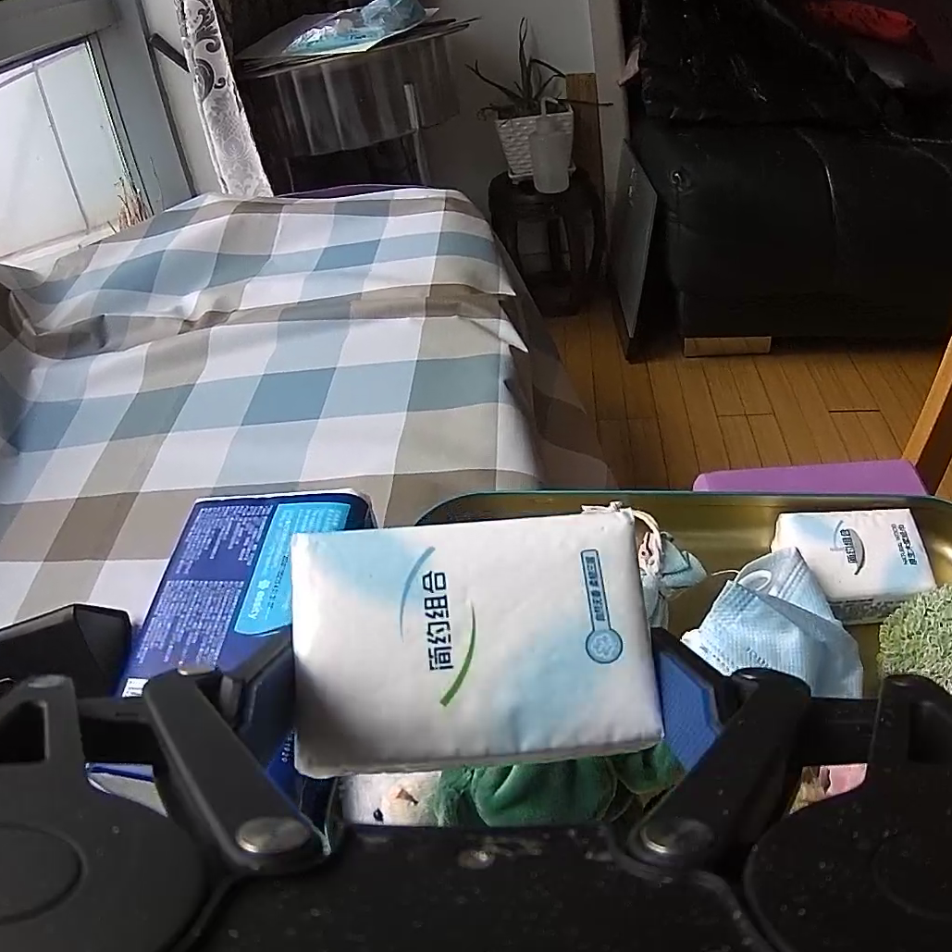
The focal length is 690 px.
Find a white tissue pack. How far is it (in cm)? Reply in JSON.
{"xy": [500, 642], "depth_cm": 11.6}
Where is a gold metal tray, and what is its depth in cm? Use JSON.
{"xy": [726, 529], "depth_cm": 32.2}
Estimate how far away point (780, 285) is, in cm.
95.2
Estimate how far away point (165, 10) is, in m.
1.026
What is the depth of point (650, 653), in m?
0.117
